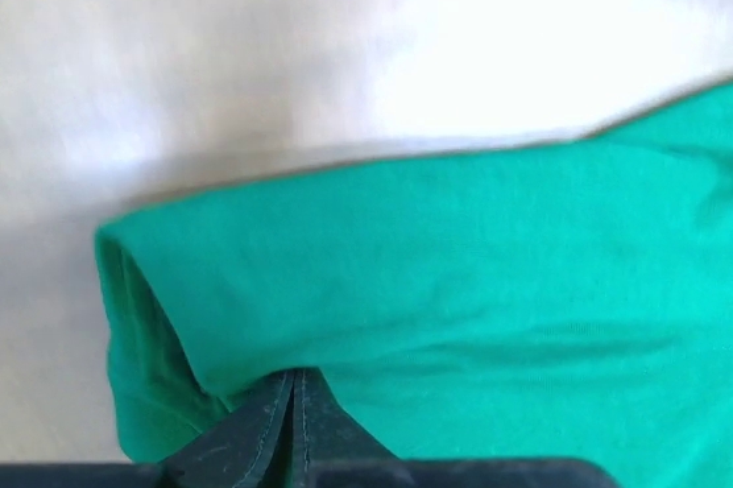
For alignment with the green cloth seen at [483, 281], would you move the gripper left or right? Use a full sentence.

To grasp the green cloth seen at [483, 281], the jaws have to slide right.

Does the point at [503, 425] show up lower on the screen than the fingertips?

Yes.

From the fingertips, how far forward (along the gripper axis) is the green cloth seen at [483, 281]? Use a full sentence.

Only counting the approach direction, the green cloth seen at [483, 281] is forward of the fingertip plane by 21 mm.

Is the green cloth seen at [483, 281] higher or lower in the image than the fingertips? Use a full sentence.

In the image, the green cloth seen at [483, 281] appears higher than the fingertips.

